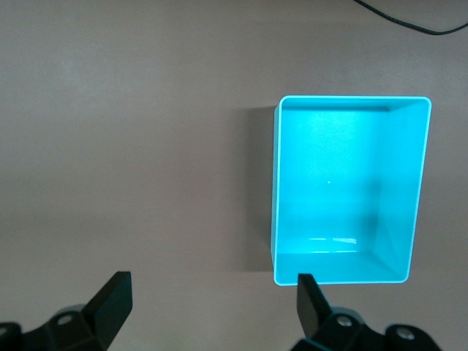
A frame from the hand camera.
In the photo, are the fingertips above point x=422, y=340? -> Yes
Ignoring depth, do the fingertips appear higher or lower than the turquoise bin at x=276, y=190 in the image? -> Lower
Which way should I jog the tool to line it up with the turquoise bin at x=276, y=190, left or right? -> Right
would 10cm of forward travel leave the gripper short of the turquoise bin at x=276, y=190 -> Yes
